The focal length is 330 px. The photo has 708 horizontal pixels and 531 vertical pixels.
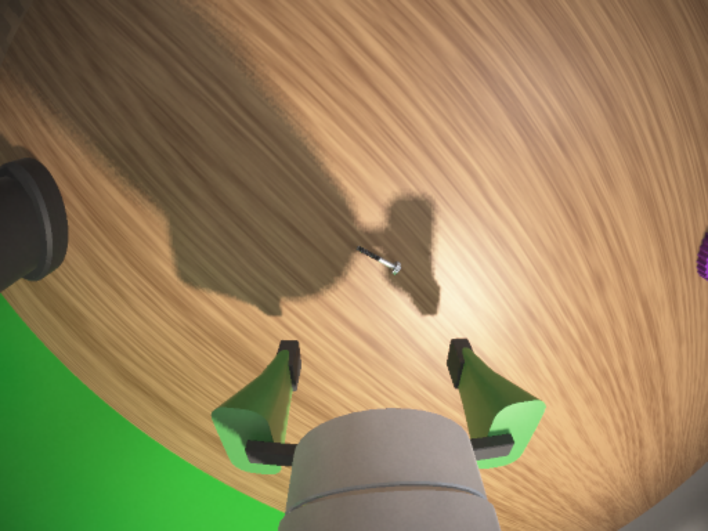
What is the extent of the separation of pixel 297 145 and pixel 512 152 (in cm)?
11.0

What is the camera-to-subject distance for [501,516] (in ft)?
1.069

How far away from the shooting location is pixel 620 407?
0.799ft

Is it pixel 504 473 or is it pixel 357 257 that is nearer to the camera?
pixel 357 257

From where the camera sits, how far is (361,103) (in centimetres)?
14.7

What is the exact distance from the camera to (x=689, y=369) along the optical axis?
23.3 centimetres

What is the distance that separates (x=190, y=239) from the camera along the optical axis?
17.4 cm

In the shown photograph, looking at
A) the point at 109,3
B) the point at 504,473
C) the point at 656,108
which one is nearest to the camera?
the point at 109,3

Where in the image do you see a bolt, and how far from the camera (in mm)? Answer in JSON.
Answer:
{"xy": [382, 260], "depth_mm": 174}

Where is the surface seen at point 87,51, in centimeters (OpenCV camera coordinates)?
(-15.9, -12.7, 12.5)

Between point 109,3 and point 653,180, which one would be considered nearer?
point 109,3

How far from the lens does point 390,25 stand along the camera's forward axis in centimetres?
13.0

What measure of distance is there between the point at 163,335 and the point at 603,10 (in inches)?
13.82

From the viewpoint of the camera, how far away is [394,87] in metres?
0.143

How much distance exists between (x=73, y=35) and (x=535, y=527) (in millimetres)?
772

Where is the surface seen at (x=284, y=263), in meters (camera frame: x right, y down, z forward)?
(-0.038, -0.001, 0.180)

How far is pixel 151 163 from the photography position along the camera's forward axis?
0.156m

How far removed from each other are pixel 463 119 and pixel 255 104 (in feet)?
0.338
